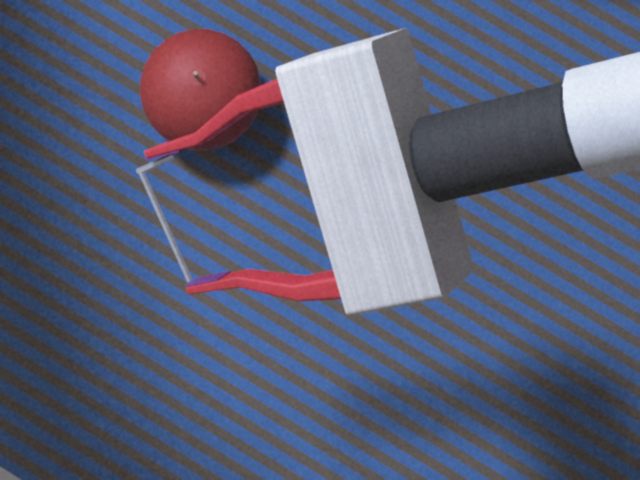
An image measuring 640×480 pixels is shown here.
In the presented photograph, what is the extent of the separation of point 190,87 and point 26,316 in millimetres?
187

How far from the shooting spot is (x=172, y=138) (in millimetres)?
963

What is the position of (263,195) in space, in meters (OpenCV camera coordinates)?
(-0.037, -0.029, 1.004)

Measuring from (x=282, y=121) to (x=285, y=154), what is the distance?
0.072 ft

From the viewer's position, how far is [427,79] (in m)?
1.014

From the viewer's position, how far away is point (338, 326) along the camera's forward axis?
39.11 inches

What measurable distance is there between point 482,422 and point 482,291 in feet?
0.275

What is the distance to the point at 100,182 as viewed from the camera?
1004 mm

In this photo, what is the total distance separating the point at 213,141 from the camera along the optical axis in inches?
37.84

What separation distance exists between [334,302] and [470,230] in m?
0.100

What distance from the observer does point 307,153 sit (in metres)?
0.709

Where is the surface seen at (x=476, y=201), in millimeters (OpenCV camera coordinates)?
(102, -25, 1004)

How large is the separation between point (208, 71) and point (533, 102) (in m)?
0.315

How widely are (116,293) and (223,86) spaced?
0.511 ft

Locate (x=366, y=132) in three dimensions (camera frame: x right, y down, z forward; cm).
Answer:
(2.1, -4.8, 69.5)

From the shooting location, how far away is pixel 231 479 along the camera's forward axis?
3.218ft

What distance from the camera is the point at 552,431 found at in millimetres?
986

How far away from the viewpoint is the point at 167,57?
94.9cm
